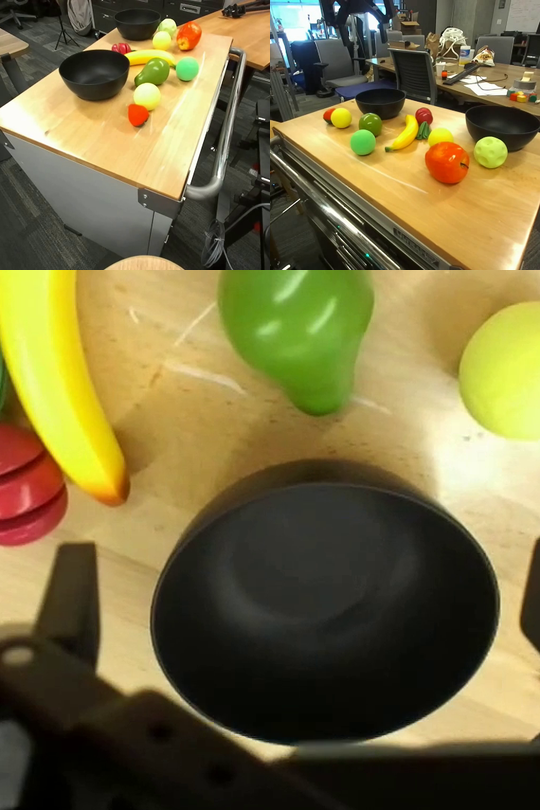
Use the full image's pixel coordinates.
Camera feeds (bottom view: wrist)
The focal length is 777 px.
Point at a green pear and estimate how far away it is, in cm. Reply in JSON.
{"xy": [297, 301], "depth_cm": 28.9}
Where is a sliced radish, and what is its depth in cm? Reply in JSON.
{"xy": [8, 488], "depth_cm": 36.4}
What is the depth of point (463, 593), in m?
0.39
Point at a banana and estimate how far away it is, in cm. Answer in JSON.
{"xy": [38, 333], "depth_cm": 32.9}
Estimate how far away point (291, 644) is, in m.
0.45
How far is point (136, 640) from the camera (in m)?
0.46
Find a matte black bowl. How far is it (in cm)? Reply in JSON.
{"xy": [324, 618], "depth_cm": 44.3}
